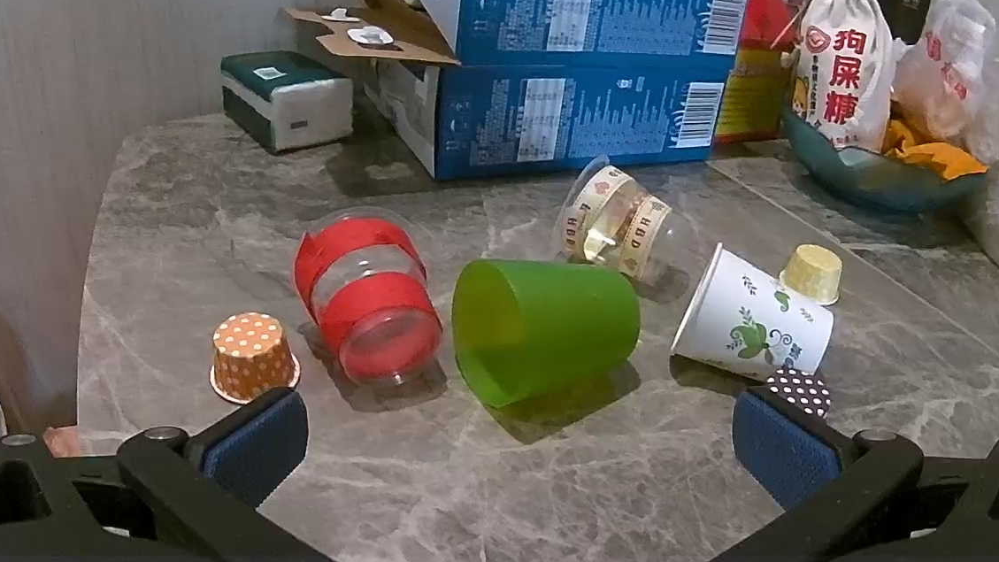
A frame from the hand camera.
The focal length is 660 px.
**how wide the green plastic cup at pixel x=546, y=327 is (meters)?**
0.096 meters

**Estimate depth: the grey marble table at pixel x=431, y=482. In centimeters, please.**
27.4 centimeters

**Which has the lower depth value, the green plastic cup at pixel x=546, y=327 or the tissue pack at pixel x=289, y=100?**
The green plastic cup

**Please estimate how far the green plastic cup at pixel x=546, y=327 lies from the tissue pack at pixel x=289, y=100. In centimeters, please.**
36.1 centimeters

